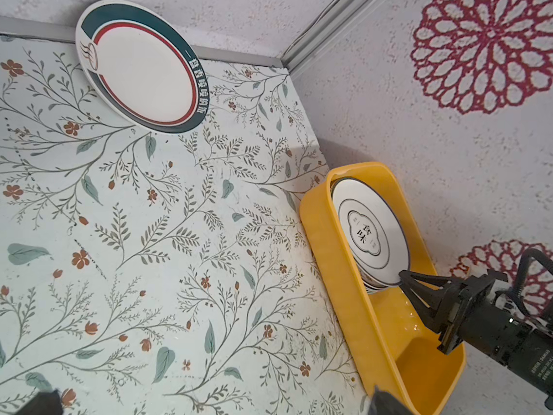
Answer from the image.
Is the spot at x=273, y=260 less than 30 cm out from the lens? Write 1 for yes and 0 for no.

0

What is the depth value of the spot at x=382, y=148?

68.1 cm

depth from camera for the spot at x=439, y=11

59.1 cm

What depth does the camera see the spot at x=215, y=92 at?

50.1 cm

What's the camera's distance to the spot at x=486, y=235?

61.0 cm

